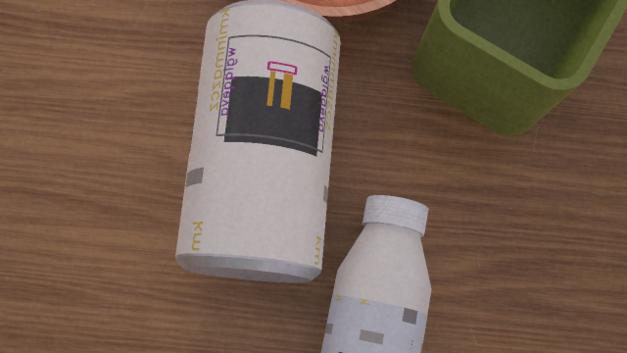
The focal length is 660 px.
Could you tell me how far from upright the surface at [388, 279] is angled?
88°
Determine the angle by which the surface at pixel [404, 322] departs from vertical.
65°
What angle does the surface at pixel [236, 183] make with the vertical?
79°
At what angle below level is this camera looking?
76°
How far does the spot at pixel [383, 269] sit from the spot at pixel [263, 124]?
8 cm
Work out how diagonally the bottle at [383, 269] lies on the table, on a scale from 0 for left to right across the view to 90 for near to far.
78°
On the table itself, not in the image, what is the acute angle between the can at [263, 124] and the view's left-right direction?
85°
